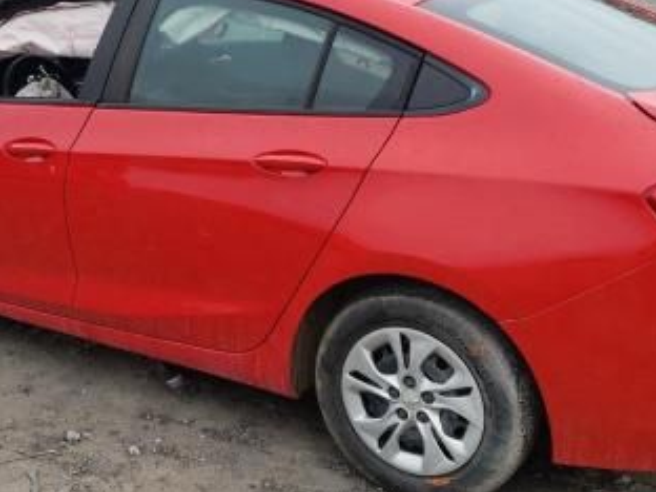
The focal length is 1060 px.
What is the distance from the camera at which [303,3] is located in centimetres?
326

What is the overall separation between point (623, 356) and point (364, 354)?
0.75 metres

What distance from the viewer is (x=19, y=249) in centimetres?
384

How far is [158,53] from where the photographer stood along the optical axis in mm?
3514

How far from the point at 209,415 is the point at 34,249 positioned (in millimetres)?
869

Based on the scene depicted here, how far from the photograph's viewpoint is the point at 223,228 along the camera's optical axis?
329 cm

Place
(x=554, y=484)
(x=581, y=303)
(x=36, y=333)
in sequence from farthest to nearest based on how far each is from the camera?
(x=36, y=333) → (x=554, y=484) → (x=581, y=303)

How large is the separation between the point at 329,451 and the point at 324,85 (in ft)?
4.06

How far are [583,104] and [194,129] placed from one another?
1.20 metres

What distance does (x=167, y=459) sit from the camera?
3.53 meters

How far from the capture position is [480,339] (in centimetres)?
296

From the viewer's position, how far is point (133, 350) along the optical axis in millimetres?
3747

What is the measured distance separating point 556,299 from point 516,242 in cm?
18

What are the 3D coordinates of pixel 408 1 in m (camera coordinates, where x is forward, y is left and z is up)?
(3.21, -0.24, 0.74)

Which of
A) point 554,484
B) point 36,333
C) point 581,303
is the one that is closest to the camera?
point 581,303

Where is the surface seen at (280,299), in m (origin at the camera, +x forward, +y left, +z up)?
(3.27, 0.15, -0.16)

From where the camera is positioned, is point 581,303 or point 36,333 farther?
point 36,333

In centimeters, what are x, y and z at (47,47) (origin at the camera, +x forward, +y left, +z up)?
(429, 115, 82)

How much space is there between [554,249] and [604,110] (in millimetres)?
400

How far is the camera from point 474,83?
2973mm

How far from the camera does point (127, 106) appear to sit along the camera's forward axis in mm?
3515

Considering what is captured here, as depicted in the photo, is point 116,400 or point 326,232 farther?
point 116,400

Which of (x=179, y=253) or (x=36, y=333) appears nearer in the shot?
(x=179, y=253)
